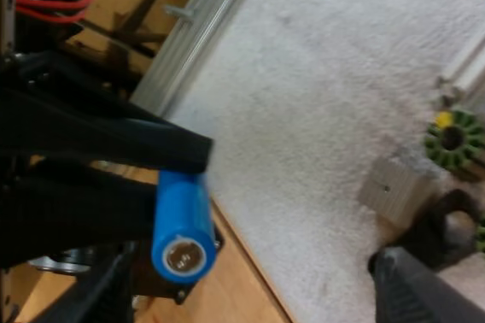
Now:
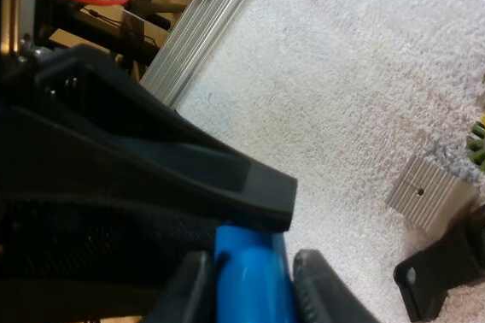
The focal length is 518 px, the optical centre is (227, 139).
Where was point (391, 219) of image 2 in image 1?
[364, 216]
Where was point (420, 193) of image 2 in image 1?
[387, 190]
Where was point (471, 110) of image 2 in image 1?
[429, 115]
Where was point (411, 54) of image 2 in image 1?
[374, 67]
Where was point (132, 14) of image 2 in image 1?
[117, 44]
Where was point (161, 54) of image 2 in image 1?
[146, 77]
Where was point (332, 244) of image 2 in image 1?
[312, 244]
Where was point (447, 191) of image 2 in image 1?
[409, 186]
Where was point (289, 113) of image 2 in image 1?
[269, 126]
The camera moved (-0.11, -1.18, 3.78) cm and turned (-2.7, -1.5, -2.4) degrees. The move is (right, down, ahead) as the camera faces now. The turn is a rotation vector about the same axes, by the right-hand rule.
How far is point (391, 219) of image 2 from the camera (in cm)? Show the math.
In image 1: (364, 216)
Lens distortion: small
With the camera's turn undone = (364, 216) rotated by (2.7, 1.5, 2.4) degrees = (375, 198)
Shift in y = 198 - 219 = -21 px
Pixels from centre = 198 - 139 = 59 px
Depth = (focal length * move down - pixels from centre * move ahead) / shift = (518 * (-1.18) - 59 * 3.78) / (-21) = (-611.24 - 223.02) / (-21) = -834.26 / (-21) = 39.7 cm
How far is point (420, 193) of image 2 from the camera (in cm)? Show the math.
In image 1: (387, 190)
Lens distortion: small
With the camera's turn undone = (387, 190) rotated by (2.7, 1.5, 2.4) degrees = (400, 173)
Shift in x = 400 - 420 = -20 px
Pixels from centre = 400 - 227 = 173 px
Depth = (focal length * move right - pixels from centre * move ahead) / shift = (518 * (-0.11) - 173 * 3.78) / (-20) = (-56.98 - 653.94) / (-20) = -710.92 / (-20) = 35.5 cm
